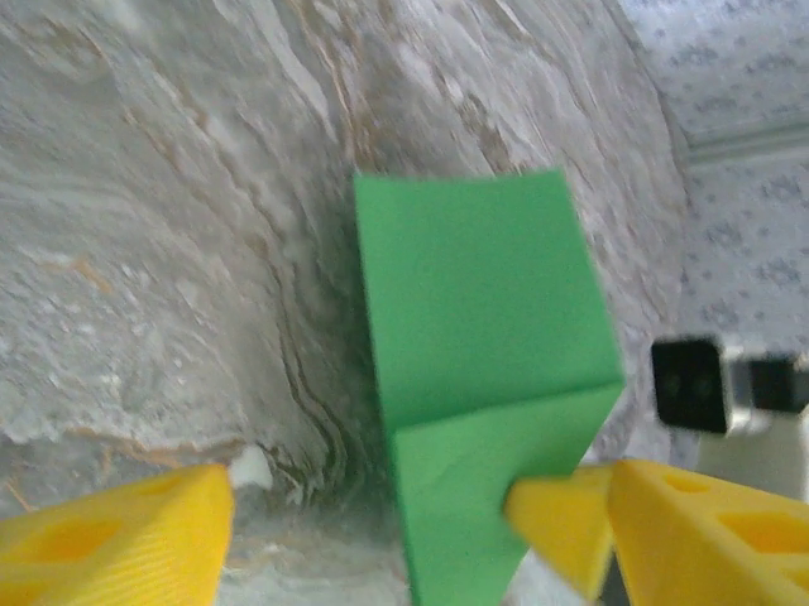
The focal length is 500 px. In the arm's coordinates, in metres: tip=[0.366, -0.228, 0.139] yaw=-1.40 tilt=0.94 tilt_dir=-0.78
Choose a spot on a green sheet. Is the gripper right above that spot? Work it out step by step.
Green sheet: pixel (496, 352)
Where the gripper would land: (163, 412)
Error right in the picture ≈ 0.091 m
Error up in the picture ≈ 0.020 m
Picture right, in the arm's axes = (cos(yaw), sin(yaw)) = (cos(-1.40), sin(-1.40)) = (0.170, -0.985)
Picture up, in the arm's axes = (-sin(yaw), cos(yaw)) = (0.985, 0.170)
Move = error right × picture right + error up × picture up = 0.091 × (0.170, -0.985) + 0.020 × (0.985, 0.170) = (0.035, -0.086) m
New position = tip + move = (0.366, -0.228) + (0.035, -0.086) = (0.401, -0.314) m
Length of the move = √(0.035² + (-0.086)²) = 0.093 m
Lined up (within 0.02 m)? 0.093 ≥ 0.02, so no
